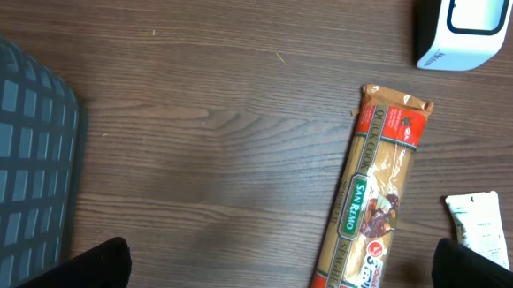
Going 40 cm along the direction the fingers point: short of the grey plastic basket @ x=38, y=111 still?
no
Depth to the white barcode scanner, please.
34.5 cm
The grey plastic basket sits on which side of the fingers, left or right?
left
